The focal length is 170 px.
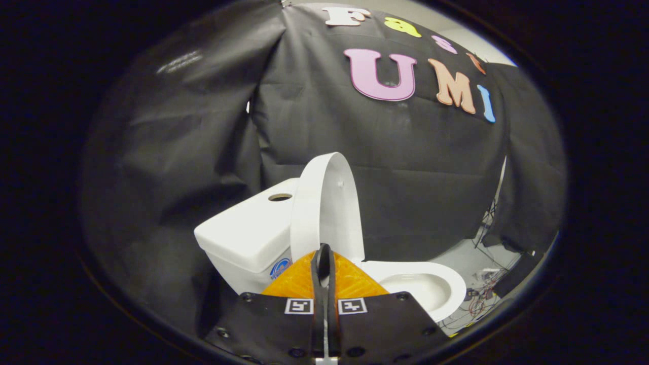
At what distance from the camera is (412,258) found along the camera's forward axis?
0.80 metres

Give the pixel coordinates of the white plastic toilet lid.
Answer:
(327,208)

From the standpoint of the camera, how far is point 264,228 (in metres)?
0.19

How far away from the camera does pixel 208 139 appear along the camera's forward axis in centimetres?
28.7

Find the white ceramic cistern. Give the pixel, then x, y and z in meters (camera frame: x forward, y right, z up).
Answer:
(249, 233), at (0.177, -0.095, -0.061)

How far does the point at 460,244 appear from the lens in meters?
1.00

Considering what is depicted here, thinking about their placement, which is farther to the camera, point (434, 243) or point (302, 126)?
point (434, 243)

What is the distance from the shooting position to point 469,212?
707 mm

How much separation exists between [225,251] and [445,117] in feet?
2.89

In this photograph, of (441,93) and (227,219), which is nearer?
(227,219)

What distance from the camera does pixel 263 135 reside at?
561mm

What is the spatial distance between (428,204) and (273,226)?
2.376 ft

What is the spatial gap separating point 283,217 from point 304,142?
45.1 centimetres

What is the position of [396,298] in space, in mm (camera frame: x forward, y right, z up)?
(61, 34, -64)

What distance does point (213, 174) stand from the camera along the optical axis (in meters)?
0.30

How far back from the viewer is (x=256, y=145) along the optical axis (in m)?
0.53

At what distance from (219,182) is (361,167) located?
0.49 meters

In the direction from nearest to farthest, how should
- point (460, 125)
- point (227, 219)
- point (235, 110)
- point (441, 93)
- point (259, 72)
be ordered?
point (227, 219) < point (235, 110) < point (259, 72) < point (441, 93) < point (460, 125)

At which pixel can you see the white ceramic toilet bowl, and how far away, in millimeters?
(431, 283), 365 millimeters

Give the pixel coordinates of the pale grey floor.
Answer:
(471, 261)

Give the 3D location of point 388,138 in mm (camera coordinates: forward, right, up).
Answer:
(592, 232, 226)
